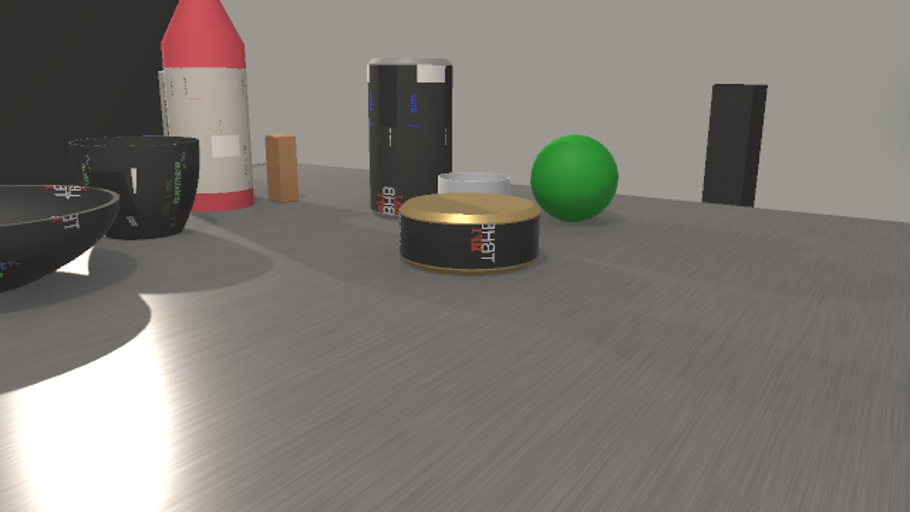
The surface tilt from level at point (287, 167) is 90 deg.
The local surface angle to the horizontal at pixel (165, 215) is 69 deg.
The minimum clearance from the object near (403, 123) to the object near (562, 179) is 6.4 cm.
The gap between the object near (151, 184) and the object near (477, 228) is 15.6 cm.
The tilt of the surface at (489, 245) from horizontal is 90 deg.
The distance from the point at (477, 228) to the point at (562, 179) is 14.9 cm.
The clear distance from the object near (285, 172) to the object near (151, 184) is 9.9 cm.
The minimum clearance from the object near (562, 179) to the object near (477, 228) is 7.1 cm.
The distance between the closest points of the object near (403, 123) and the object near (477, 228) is 8.0 cm.
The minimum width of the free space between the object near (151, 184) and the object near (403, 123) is 12.7 cm.
